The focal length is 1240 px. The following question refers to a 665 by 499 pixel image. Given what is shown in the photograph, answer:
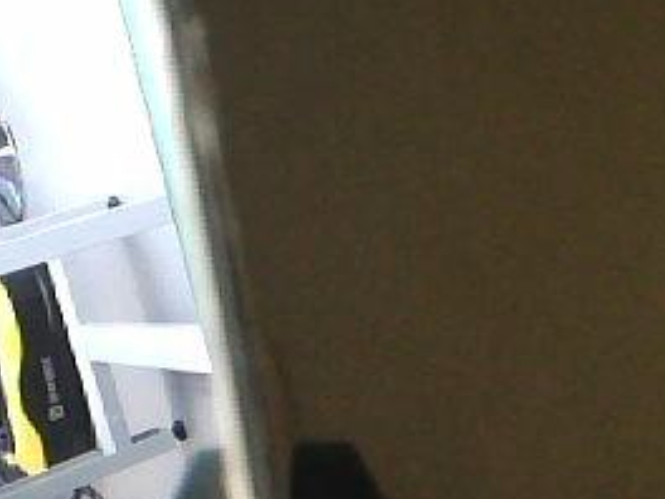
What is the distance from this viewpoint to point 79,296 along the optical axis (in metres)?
3.363

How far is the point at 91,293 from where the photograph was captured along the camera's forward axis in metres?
3.289

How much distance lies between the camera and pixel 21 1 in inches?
130.09

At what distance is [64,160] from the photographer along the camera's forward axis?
333.4 cm

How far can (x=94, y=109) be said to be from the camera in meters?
3.088

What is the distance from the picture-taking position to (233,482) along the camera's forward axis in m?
0.106
